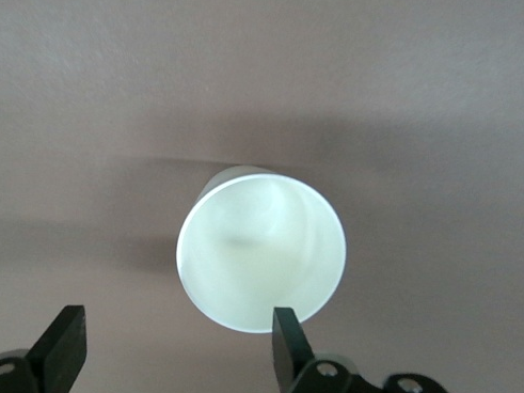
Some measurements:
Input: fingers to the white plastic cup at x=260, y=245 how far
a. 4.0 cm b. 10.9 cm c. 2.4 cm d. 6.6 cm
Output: b
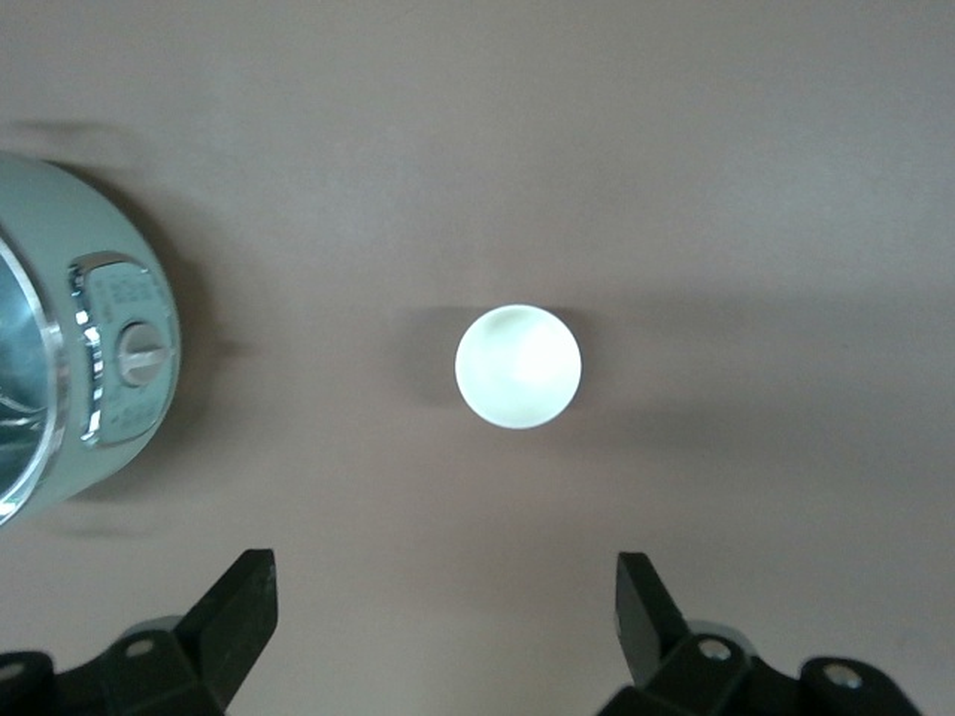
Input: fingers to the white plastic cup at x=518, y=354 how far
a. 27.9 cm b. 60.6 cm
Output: a
